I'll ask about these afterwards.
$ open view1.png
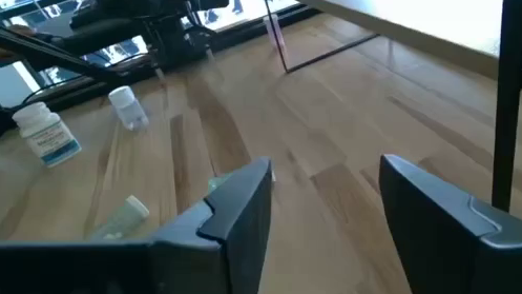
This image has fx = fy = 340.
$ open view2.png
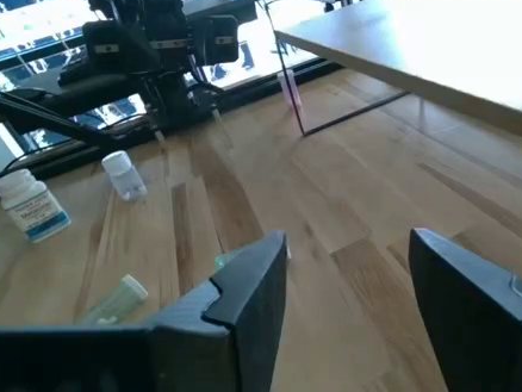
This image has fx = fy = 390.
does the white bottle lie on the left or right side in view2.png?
left
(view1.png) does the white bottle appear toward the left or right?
left
